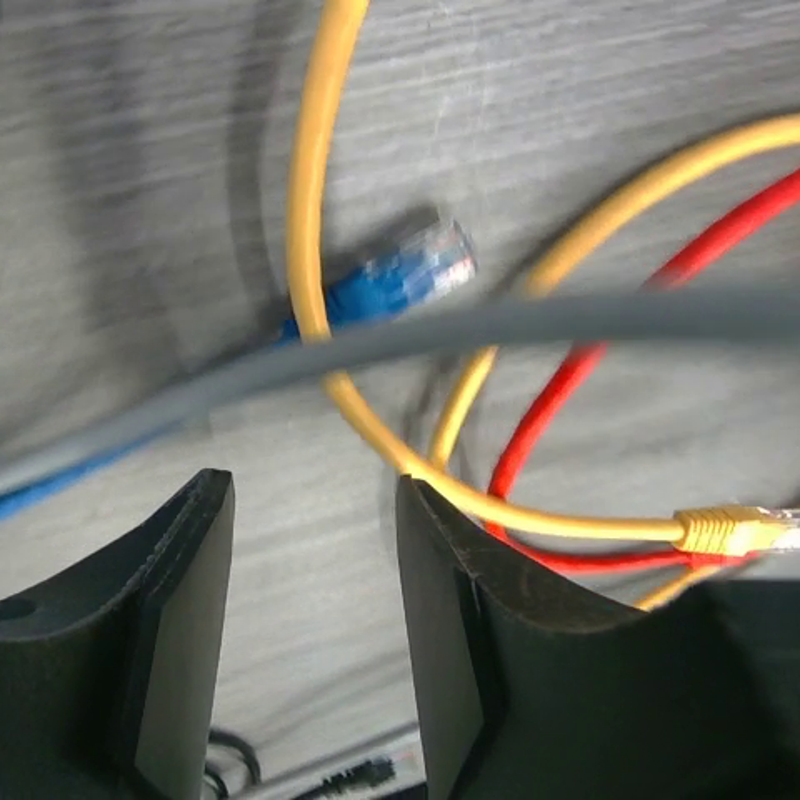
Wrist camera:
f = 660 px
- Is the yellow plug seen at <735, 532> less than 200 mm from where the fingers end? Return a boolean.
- True
